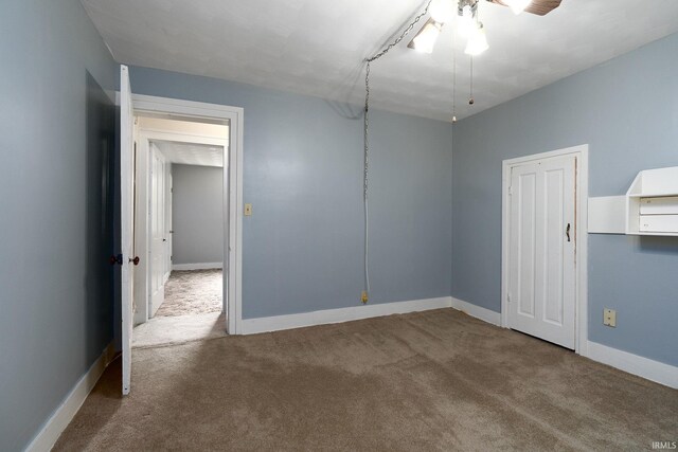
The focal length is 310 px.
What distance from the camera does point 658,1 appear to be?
6.09ft

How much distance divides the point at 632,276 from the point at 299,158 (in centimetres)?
308

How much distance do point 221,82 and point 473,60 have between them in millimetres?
2281

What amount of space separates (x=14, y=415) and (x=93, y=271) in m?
1.05

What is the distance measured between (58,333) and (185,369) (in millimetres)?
949

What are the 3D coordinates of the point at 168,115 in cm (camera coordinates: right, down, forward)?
(-157, -102, 289)

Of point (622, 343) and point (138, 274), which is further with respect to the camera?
point (138, 274)

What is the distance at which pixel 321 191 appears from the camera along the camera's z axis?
11.4 feet

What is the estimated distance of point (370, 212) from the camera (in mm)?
3723

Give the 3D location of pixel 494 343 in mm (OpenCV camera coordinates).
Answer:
(1485, 1125, 2984)

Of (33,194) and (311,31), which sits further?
(311,31)

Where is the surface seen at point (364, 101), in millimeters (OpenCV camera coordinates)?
(294, -1414, 3529)

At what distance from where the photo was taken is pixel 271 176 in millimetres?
3240

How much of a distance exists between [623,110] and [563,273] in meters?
1.44

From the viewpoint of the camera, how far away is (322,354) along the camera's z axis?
8.91 feet

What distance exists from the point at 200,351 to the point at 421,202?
296 cm

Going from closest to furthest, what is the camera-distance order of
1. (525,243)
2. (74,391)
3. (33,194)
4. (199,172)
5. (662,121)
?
(33,194) → (74,391) → (662,121) → (525,243) → (199,172)

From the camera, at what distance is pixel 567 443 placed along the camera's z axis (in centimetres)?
165

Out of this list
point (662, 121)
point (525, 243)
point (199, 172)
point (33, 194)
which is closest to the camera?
point (33, 194)

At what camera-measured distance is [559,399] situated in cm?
205

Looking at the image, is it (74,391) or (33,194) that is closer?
(33,194)

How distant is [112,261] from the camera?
2059mm

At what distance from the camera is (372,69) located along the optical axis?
2.76 m
